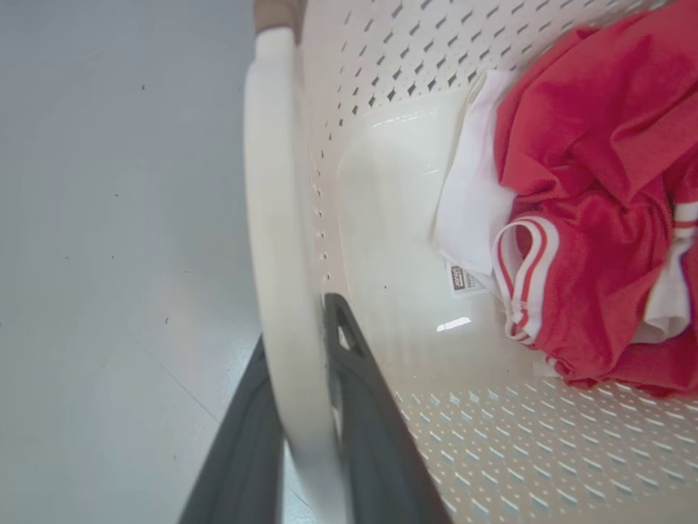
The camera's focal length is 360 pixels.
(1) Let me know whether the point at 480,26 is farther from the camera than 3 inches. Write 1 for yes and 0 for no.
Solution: 1
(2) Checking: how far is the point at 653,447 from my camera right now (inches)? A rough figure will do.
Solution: Approximately 7 inches.
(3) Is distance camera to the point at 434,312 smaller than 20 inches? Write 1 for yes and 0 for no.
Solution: 1
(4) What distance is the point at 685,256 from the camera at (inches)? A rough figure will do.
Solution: Approximately 7 inches.
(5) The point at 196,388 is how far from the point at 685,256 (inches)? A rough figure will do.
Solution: Approximately 11 inches.
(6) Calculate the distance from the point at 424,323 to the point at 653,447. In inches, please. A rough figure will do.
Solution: Approximately 5 inches.
